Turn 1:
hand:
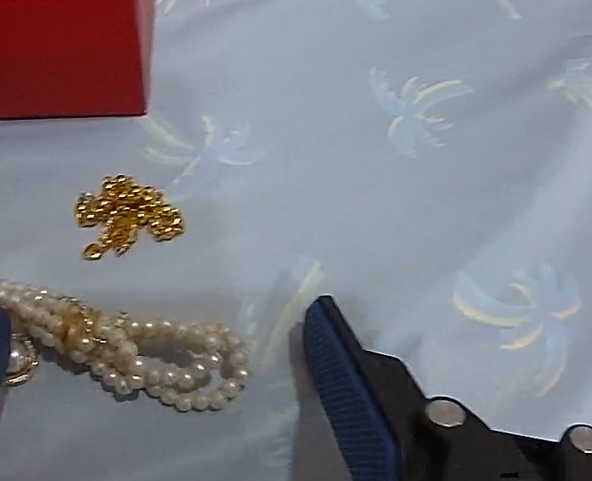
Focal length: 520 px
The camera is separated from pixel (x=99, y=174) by 150 millimeters.
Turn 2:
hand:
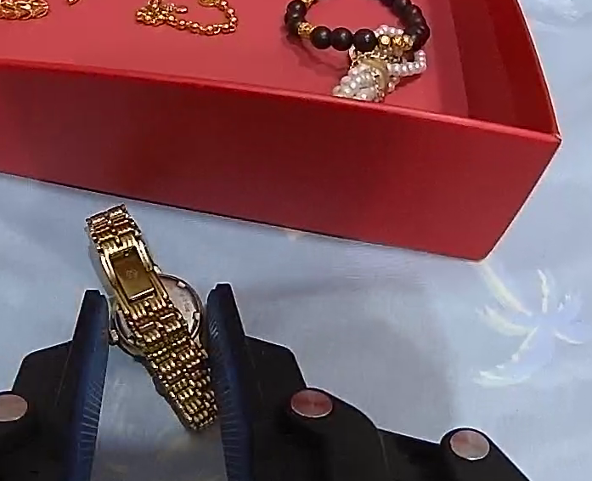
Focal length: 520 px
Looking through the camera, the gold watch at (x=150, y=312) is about 121 millimeters away.
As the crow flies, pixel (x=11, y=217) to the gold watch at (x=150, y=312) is 57 millimeters.
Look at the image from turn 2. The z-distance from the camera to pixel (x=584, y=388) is 127 millimeters.
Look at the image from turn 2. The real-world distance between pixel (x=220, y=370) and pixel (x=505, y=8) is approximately 128 millimeters.
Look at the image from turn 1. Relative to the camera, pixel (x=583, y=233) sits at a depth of 166 millimeters.
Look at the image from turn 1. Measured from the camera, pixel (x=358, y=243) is 151 millimeters away.
